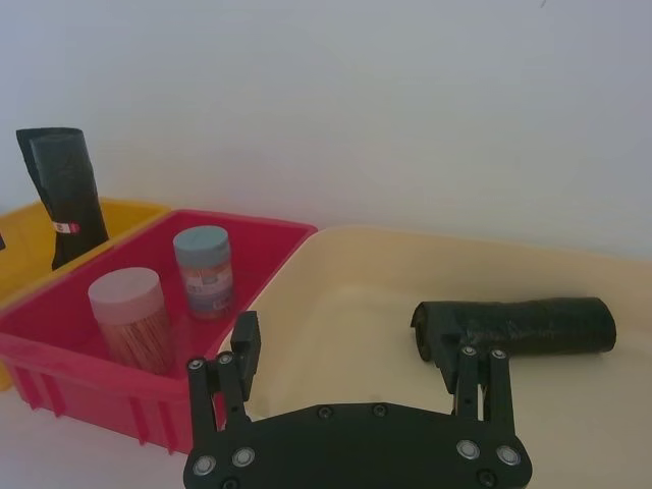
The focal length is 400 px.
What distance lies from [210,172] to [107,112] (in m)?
0.150

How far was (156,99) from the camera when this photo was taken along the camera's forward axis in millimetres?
456

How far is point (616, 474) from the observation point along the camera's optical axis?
0.248 m

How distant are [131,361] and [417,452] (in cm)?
26.4

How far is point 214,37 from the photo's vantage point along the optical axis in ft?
1.307

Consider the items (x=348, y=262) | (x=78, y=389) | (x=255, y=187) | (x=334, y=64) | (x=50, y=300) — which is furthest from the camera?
(x=255, y=187)

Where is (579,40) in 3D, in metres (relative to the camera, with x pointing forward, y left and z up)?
(0.306, -0.194, 0.158)

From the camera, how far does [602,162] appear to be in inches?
13.32

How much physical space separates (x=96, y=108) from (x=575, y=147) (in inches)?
20.61

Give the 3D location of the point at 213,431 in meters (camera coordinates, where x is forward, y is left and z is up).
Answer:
(0.121, 0.035, -0.057)

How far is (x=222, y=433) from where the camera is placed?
0.109 metres

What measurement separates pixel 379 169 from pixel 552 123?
0.515 ft

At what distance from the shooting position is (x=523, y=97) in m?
0.335

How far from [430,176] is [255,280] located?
0.215m

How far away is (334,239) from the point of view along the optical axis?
0.406 metres

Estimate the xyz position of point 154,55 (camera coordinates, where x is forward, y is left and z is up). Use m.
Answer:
(0.429, 0.188, 0.204)

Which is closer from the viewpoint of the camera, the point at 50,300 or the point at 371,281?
the point at 50,300

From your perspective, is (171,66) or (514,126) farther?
(171,66)

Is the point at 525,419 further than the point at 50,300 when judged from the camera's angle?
No

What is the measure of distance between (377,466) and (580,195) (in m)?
0.349

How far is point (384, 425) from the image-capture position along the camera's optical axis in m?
0.109

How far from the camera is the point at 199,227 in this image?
1.258 feet

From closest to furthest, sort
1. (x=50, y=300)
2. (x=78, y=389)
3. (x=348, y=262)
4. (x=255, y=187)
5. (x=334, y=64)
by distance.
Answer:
(x=78, y=389)
(x=50, y=300)
(x=334, y=64)
(x=348, y=262)
(x=255, y=187)
